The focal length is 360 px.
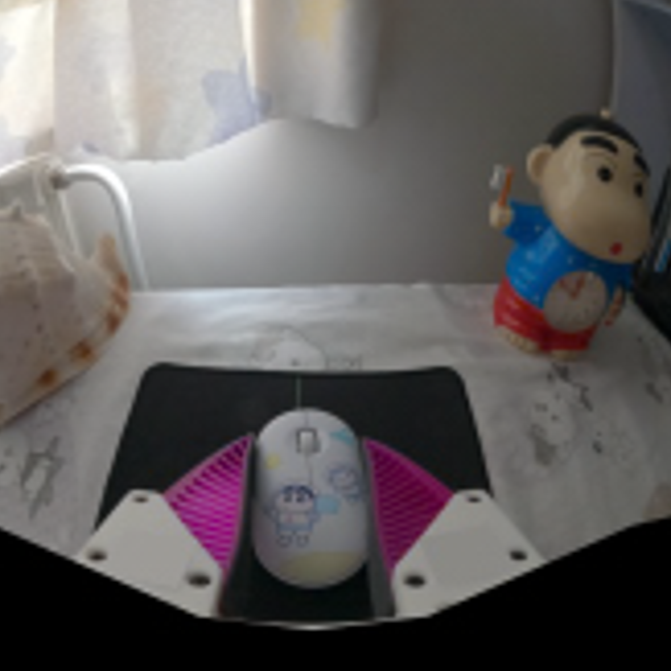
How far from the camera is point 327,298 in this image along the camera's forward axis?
1.113ft

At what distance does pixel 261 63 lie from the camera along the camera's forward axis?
1.160 ft

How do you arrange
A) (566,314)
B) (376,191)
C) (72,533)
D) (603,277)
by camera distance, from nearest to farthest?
(72,533), (603,277), (566,314), (376,191)

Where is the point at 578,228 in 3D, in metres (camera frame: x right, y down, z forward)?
(0.186, -0.075, 0.218)

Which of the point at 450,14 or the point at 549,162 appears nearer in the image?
the point at 549,162

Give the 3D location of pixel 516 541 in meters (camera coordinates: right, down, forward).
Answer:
(0.050, 0.057, 0.076)

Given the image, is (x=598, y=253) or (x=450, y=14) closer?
(x=598, y=253)

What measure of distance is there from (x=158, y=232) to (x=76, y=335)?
0.331 meters

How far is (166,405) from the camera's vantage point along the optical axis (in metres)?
0.235

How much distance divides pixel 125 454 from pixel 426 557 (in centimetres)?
20.5

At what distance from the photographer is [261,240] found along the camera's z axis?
1.808 ft

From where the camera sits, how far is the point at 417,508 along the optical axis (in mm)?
104

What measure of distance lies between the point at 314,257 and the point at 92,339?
1.280 ft

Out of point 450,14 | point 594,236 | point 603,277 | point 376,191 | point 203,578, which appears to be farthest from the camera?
point 376,191

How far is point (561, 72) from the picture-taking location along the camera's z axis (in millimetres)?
358

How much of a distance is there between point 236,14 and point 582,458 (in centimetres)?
55.3

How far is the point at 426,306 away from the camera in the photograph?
1.123 ft

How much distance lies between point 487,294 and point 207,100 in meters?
0.368

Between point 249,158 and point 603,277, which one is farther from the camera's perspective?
point 249,158

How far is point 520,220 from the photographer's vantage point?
272 mm

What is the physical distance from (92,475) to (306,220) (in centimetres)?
45.7

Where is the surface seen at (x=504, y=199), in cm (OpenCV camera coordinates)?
(14.5, -11.1, 26.6)

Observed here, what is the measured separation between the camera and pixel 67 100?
0.918 ft
